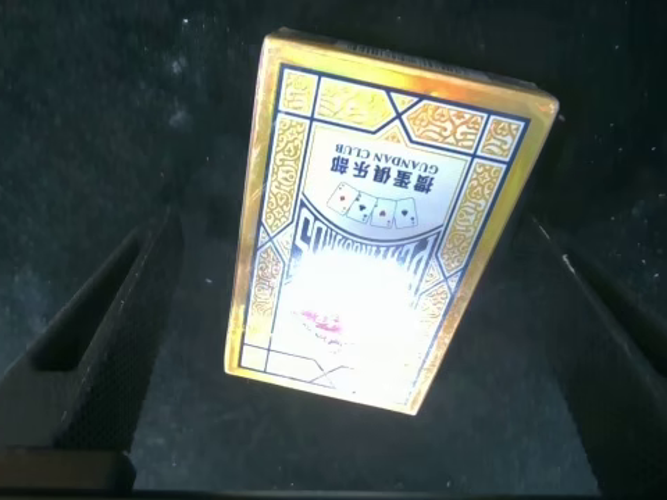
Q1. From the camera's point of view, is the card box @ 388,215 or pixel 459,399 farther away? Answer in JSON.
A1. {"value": "pixel 459,399"}

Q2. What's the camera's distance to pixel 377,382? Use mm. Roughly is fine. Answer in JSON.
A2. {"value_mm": 135}

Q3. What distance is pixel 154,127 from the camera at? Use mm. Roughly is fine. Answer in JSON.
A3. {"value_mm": 114}

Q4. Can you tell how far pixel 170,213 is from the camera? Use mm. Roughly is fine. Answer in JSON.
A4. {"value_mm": 113}

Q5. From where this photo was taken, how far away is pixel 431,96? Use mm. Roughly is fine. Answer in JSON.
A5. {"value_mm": 95}

